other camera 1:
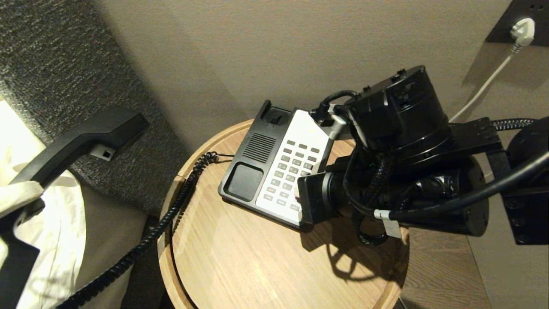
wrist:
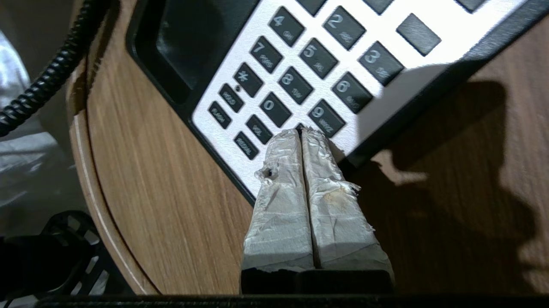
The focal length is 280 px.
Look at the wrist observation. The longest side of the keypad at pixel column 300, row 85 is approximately 1.3 cm.
